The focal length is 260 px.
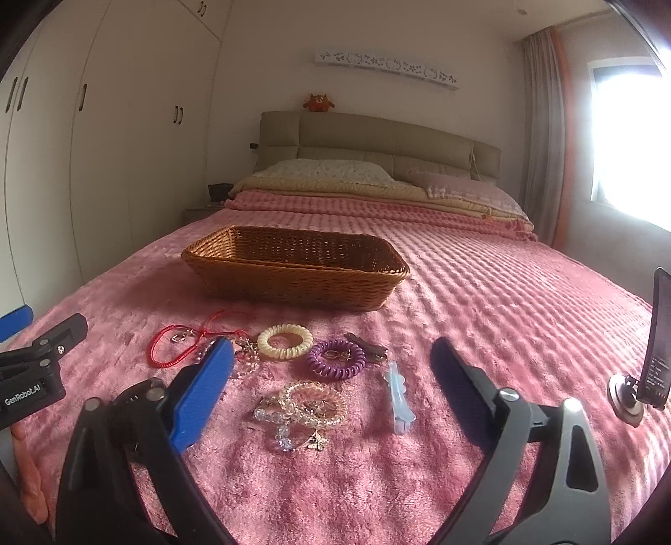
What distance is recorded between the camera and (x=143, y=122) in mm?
952

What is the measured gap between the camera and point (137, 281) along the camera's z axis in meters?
0.331

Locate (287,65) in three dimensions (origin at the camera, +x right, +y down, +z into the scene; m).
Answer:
(-0.374, -1.629, 1.522)

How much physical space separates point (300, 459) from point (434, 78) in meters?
2.298

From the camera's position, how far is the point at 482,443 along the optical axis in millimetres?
57

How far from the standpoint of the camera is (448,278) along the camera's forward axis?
463 mm

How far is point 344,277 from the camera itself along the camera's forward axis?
11.24 inches

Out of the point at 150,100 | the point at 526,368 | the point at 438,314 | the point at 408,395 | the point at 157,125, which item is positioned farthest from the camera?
the point at 157,125

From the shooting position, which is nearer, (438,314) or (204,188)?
(438,314)

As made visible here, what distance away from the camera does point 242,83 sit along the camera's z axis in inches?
61.58

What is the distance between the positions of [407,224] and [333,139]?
1.027m

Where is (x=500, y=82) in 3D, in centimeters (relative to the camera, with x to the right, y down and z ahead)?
(149.7, -172.0, 149.1)

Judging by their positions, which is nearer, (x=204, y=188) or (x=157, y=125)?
(x=157, y=125)

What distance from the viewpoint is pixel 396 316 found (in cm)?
32.1

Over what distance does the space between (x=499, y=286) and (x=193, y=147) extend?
2030 mm

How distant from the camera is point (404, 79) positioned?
1.567 meters

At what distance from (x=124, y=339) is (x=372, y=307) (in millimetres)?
302
